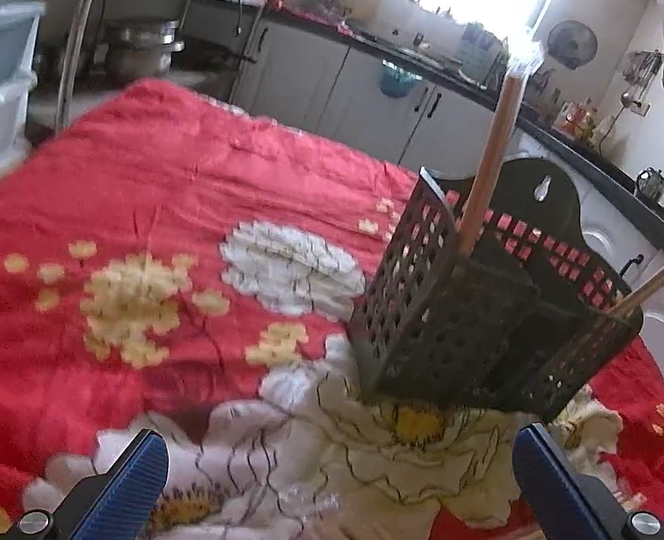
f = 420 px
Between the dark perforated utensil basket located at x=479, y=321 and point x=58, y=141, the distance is 41 cm.
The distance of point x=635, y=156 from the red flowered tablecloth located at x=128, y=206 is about 211 cm.
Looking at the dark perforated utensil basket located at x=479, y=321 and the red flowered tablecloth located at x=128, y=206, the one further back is the red flowered tablecloth.
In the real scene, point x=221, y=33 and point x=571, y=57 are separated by 187 cm, point to point.
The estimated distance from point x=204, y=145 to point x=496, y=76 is 213 cm.
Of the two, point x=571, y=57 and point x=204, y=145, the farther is point x=571, y=57.
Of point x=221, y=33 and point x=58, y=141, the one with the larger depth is point x=221, y=33.
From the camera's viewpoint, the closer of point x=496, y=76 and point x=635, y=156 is point x=635, y=156.
